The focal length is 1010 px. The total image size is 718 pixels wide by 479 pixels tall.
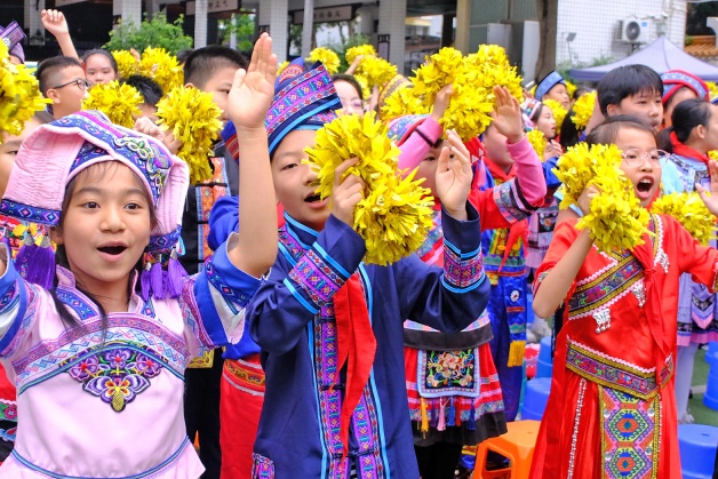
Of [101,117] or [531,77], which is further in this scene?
[531,77]

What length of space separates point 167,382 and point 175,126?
1.46 metres

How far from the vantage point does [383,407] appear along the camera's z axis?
2.56m

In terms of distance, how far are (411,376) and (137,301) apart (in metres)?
1.66

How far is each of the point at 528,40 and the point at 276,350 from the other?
62.6 ft

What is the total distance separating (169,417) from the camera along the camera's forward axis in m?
2.29

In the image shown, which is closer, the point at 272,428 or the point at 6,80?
the point at 6,80

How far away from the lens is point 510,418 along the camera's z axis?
17.3ft

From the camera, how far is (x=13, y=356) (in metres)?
2.17

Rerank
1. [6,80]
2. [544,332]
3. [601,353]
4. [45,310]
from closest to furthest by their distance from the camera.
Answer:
1. [6,80]
2. [45,310]
3. [601,353]
4. [544,332]

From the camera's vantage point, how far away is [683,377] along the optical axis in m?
5.84

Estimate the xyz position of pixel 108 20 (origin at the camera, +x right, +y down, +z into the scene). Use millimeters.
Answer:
(-5089, -4450, 20055)

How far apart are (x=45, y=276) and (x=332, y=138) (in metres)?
0.74

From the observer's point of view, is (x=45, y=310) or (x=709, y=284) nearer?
(x=45, y=310)

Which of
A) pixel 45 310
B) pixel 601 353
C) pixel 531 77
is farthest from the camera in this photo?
pixel 531 77

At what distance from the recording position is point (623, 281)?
329cm

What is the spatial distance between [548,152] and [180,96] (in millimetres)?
3086

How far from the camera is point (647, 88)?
496cm

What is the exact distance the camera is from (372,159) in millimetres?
2109

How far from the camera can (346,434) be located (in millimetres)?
2484

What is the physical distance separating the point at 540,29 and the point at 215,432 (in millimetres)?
14943

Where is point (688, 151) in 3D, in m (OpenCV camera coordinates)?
(1.82, -0.49, 5.64)

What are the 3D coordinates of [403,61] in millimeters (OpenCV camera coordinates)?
(963, -3941, 22178)
